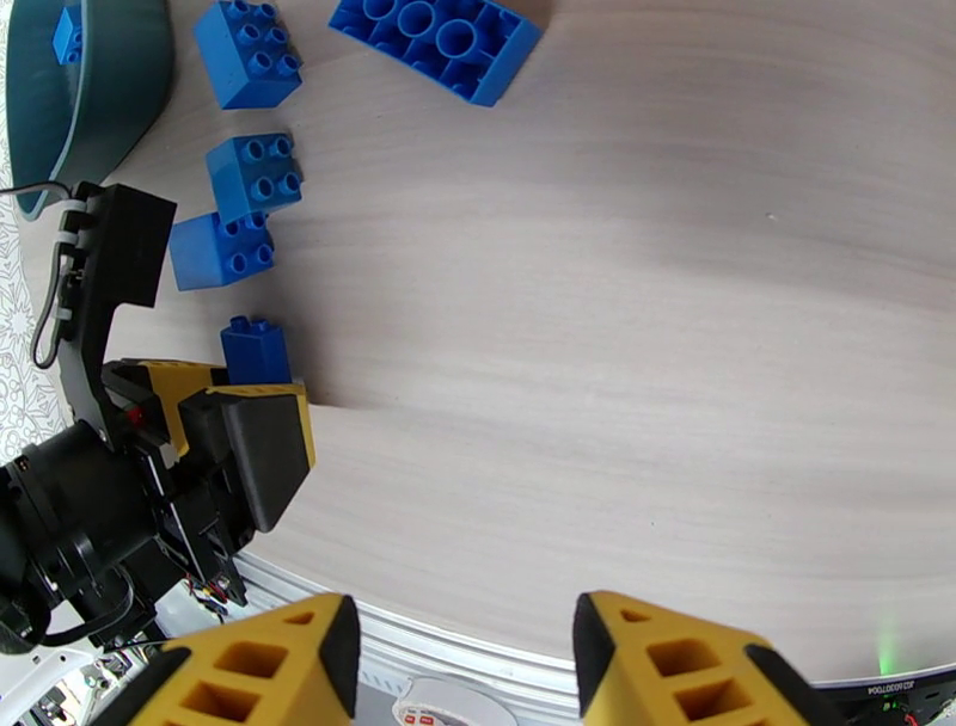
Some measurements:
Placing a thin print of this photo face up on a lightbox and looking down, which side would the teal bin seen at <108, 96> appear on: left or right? Left.
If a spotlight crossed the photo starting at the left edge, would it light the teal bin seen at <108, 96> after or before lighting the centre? Before.
